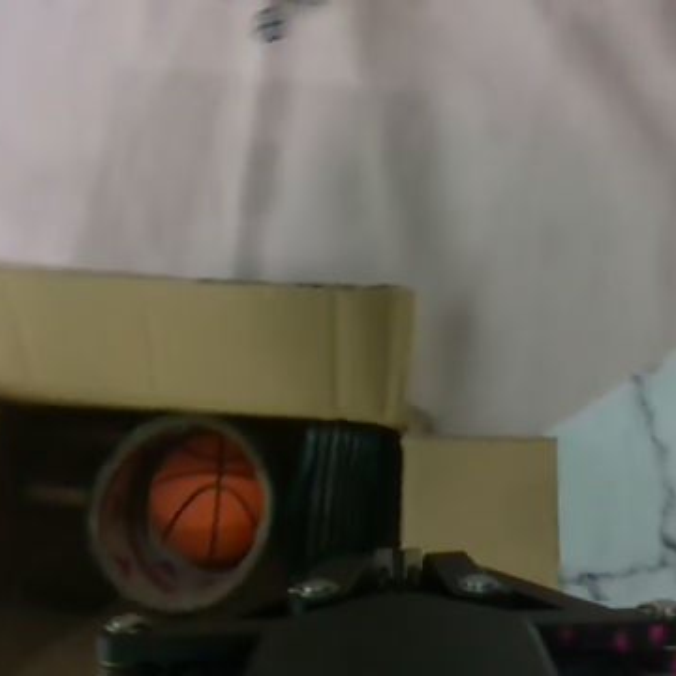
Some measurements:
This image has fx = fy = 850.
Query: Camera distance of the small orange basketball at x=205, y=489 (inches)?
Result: 15.2 inches
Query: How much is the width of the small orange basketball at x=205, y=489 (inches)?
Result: 2.2 inches
